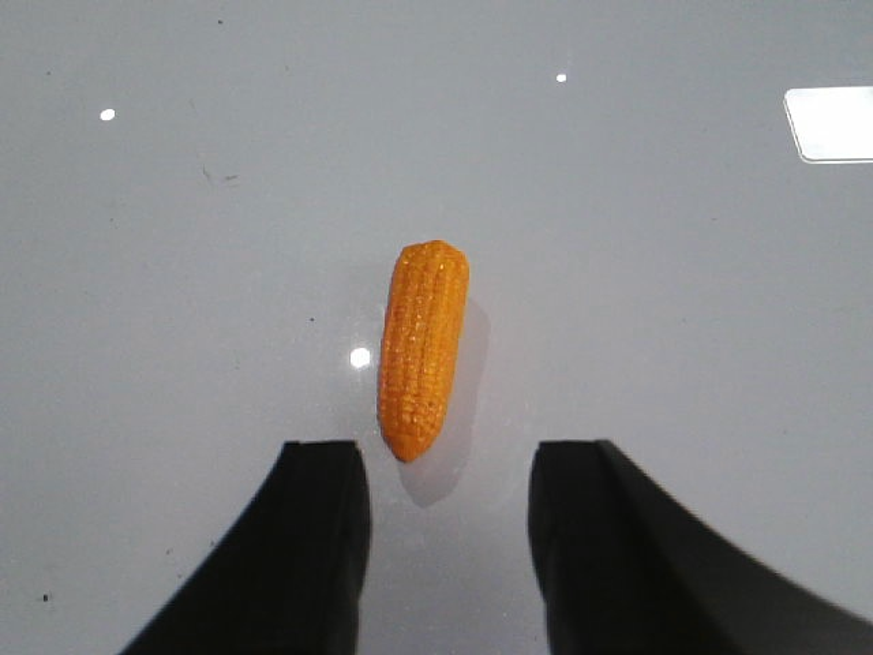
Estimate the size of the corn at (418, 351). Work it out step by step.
Physical size ≈ 13.2 cm
Edge pixels: (401, 459), (437, 240)
Size in the image = √((437 - 401)² + (459 - 240)²) = 222 px
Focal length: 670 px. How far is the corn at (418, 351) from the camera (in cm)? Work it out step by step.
Depth = focal length · physical size / size in the image = 670 · 13.2 / 222 = 39.8 cm
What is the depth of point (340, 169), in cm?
51.2
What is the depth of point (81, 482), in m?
0.387
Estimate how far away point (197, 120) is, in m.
0.565
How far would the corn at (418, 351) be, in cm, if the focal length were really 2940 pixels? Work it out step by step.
Depth = focal length · physical size / size in the image = 2940 · 13.2 / 222 = 174.8 cm
